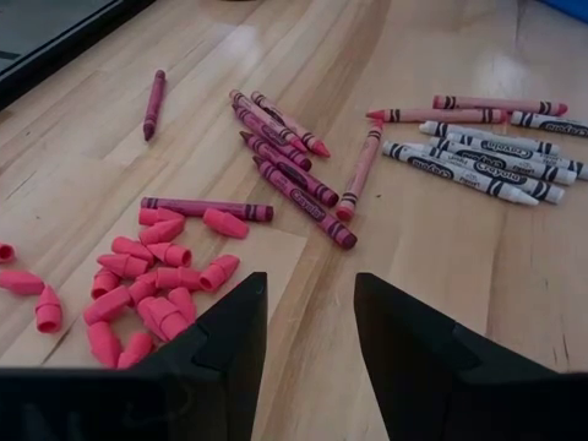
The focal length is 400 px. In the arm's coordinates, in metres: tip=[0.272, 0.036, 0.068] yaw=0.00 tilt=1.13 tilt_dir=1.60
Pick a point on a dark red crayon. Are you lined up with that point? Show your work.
Dark red crayon: pixel (339, 233)
Going straight down, the gripper lands at: (313, 397)
Error right in the picture ≈ 0.019 m
Error up in the picture ≈ 0.081 m
Picture right, in the arm's axes = (cos(yaw), sin(yaw)) = (cos(0.00), sin(0.00)) = (1.000, 0.000)
Picture up, in the arm's axes = (-sin(yaw), cos(yaw)) = (0.000, 1.000)
Move = error right × picture right + error up × picture up = 0.019 × (1.000, 0.000) + 0.081 × (0.000, 1.000) = (0.019, 0.081) m
New position = tip + move = (0.272, 0.036) + (0.019, 0.081) = (0.291, 0.117) m
Distance to move = √(0.019² + 0.081²) = 0.083 m
Lined up (within 0.02 m)? 0.083 ≥ 0.02, so no
